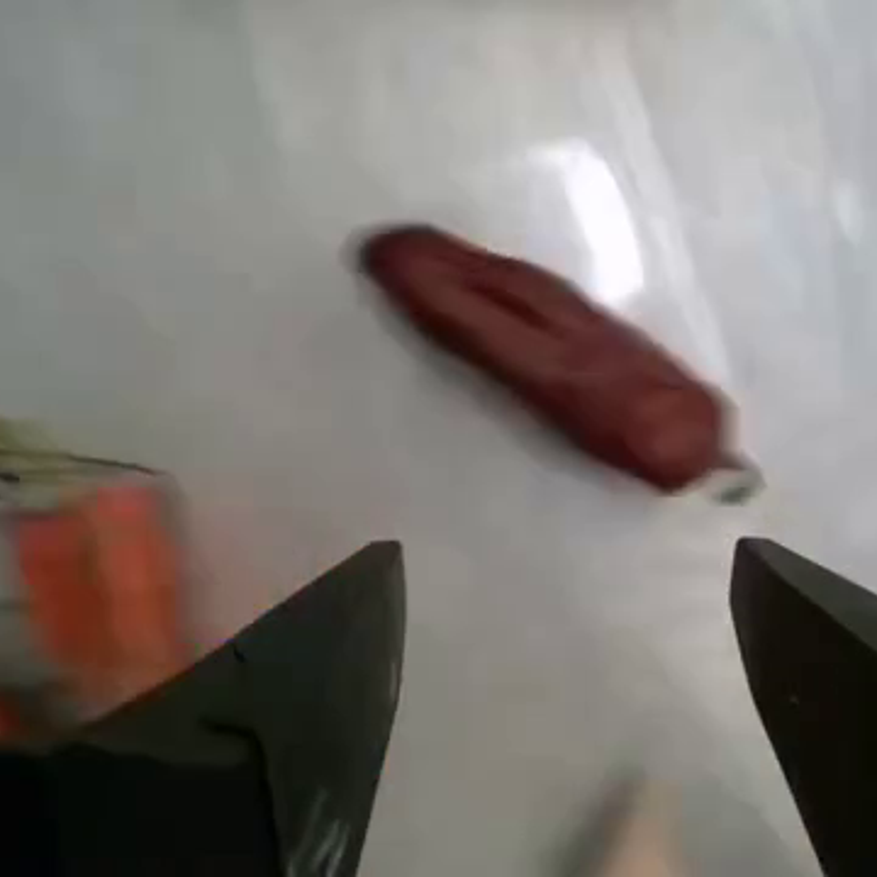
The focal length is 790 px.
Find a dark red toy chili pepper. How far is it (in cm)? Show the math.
Position in the image: (505, 315)
Endpoints: (390, 229), (715, 466)
Size in the image = √((715 − 390)² + (466 − 229)²) = 402 px
True size ≈ 12.2 cm
Depth = focal length × true size ÷ size in the image = 790 × 12.2 ÷ 402 = 24.0 cm
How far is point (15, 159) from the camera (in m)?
0.25
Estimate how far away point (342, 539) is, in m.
0.26
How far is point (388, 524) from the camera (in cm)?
26.1
